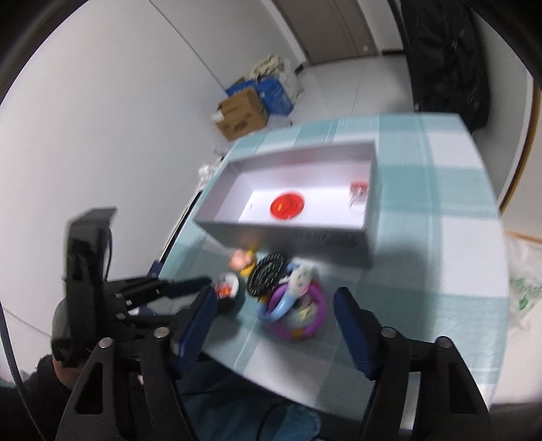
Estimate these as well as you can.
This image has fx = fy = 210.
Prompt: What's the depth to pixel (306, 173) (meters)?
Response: Pixel (306, 173) sits about 0.229 meters away.

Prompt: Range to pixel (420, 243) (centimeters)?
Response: About 15.3 centimeters.

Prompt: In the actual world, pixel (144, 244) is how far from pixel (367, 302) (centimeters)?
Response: Somewhere around 105.9 centimeters.

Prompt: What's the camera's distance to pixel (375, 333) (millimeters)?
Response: About 71 millimeters from the camera.

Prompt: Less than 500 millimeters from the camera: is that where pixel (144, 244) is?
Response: no

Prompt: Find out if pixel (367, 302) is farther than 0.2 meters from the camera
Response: no

